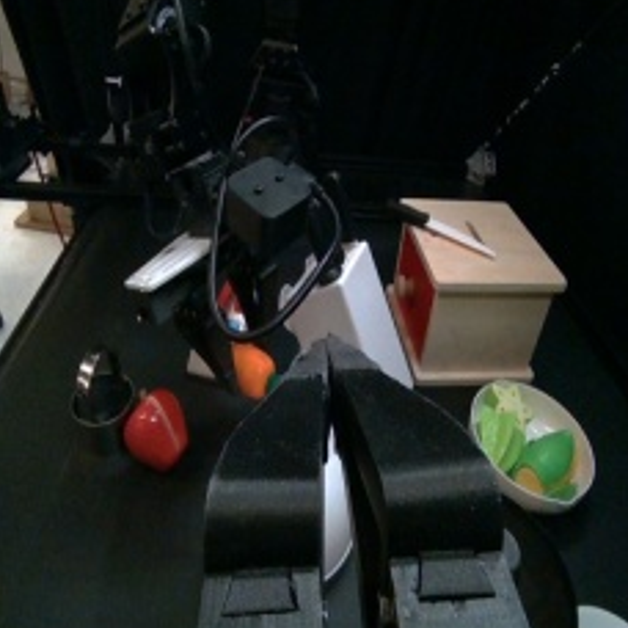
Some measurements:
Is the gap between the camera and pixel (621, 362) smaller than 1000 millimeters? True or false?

true

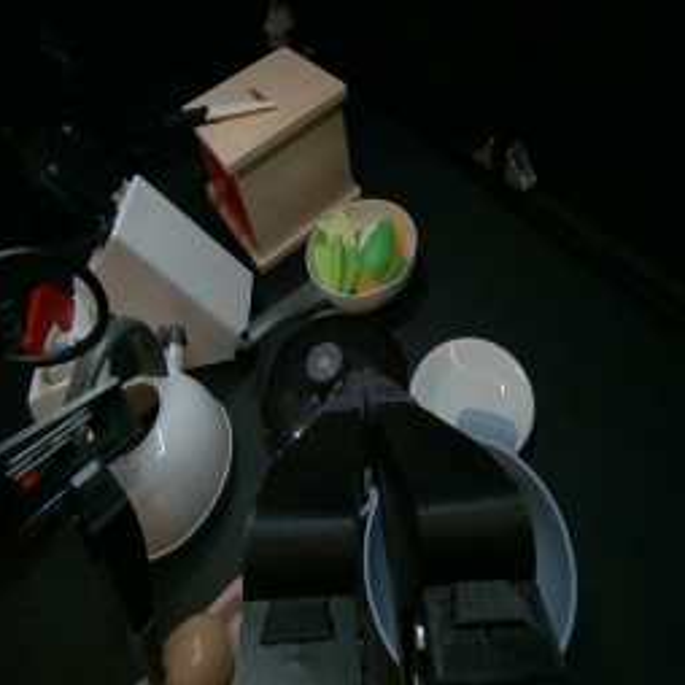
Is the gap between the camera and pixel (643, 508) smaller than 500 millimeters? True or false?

true

